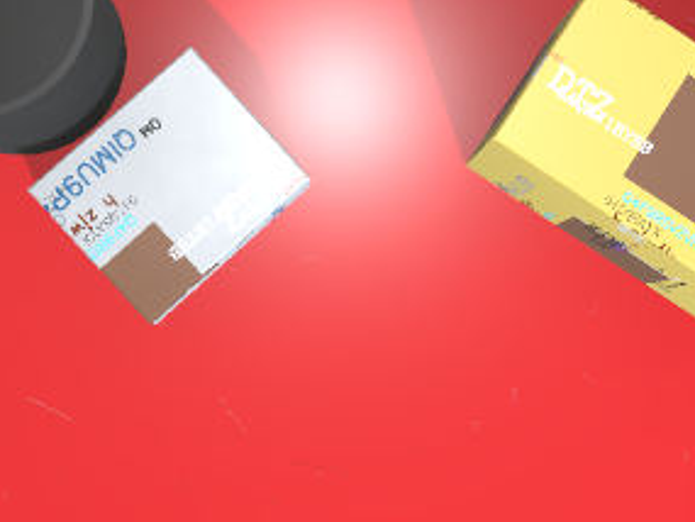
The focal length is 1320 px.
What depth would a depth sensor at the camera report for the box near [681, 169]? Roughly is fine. approx. 453 mm
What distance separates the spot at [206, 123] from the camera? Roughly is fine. approx. 492 mm
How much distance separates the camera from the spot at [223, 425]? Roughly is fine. approx. 514 mm
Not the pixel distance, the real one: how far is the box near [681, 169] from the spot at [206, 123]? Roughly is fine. approx. 174 mm
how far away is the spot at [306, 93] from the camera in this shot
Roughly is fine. approx. 523 mm
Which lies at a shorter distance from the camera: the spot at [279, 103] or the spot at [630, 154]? the spot at [630, 154]
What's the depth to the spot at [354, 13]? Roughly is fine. approx. 526 mm
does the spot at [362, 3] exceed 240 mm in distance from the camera yes
